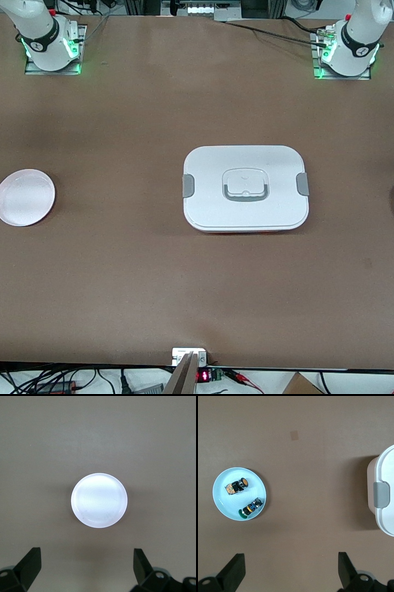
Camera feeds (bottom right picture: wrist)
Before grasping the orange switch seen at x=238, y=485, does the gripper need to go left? Yep
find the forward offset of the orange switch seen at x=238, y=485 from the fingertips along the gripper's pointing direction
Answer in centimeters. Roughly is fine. 36 cm
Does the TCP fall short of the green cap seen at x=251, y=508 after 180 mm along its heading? Yep
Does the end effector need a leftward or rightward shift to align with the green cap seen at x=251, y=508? Left
